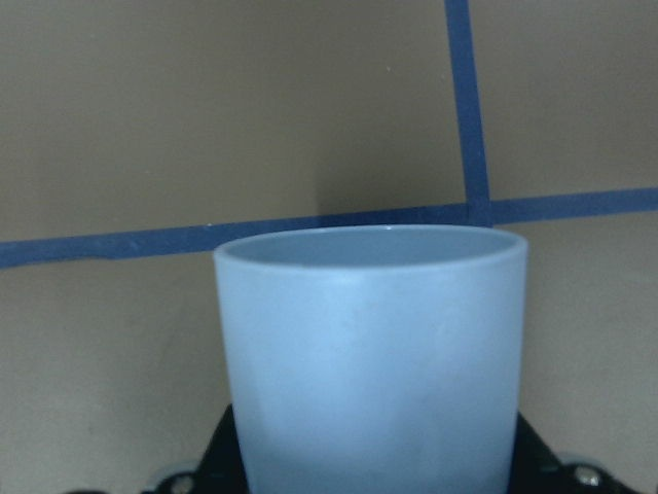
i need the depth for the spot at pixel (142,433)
I'd say 7.1 inches.
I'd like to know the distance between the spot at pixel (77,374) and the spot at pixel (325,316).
I get 5.1 inches.
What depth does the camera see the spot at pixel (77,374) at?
7.0 inches or so.
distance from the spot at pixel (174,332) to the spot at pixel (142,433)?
Roughly 1.6 inches in a straight line.
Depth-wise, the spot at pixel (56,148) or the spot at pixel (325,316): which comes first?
The spot at pixel (325,316) is closer to the camera.
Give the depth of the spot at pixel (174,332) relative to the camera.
It's about 7.2 inches away.
